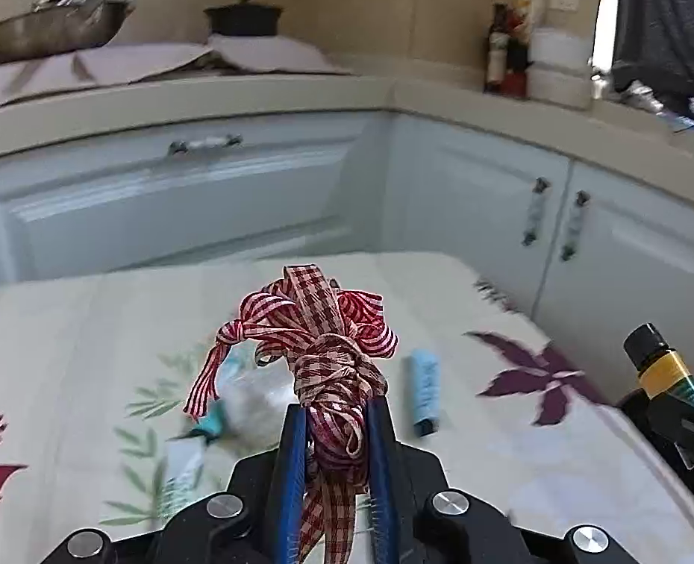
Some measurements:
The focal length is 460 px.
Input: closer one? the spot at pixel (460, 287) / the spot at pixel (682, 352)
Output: spot at pixel (460, 287)
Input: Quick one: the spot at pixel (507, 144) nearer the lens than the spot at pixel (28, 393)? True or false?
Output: False.
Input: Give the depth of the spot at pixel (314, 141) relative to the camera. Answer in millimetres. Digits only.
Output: 820
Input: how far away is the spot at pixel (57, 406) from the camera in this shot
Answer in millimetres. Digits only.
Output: 264
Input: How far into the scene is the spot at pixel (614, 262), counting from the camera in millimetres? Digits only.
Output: 638
